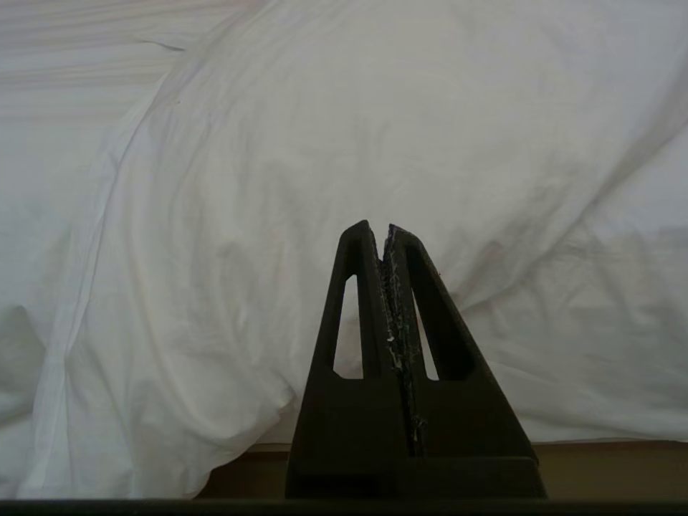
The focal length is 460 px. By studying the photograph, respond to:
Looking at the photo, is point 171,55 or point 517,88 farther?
point 171,55

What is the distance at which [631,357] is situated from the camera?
1.217ft

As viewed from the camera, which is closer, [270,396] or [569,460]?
[270,396]

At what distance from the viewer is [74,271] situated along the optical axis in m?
0.323

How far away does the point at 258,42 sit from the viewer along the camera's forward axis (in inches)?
14.62

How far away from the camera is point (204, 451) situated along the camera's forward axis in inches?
12.08

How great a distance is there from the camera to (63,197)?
343 mm

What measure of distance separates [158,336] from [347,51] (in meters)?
0.245

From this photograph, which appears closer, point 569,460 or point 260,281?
point 260,281

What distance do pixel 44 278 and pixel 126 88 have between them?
0.665 ft

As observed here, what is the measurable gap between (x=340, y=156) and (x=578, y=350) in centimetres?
24.8

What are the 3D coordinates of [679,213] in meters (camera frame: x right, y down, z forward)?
(0.247, -0.032, 0.333)

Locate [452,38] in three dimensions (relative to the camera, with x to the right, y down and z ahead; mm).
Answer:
(84, -170, 355)

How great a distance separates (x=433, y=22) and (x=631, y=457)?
1.460ft

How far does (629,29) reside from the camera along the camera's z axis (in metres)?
0.349

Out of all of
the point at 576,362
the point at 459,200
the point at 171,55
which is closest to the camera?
the point at 459,200

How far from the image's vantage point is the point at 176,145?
0.325 metres

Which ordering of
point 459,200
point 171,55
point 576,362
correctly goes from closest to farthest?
point 459,200 < point 576,362 < point 171,55

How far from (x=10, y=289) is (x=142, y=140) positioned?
0.142 metres

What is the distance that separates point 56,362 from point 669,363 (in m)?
0.465

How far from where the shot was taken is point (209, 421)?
296mm

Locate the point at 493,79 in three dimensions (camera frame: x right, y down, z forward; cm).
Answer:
(10.6, -12.8, 32.7)

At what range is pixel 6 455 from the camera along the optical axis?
36.0 cm
